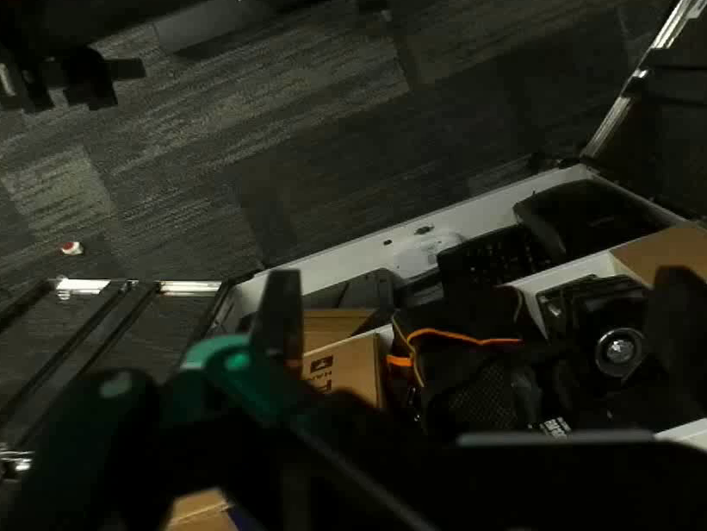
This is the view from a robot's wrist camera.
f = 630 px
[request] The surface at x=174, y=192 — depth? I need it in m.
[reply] about 1.584 meters
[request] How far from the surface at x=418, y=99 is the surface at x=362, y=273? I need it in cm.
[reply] about 44.1 centimeters
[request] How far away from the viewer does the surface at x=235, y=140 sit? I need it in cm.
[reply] about 153.9 centimeters
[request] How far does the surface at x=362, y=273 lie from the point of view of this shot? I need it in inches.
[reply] about 56.8 inches
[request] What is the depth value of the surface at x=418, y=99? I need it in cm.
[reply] about 149.8 centimeters
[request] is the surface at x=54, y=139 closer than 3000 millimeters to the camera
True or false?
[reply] true
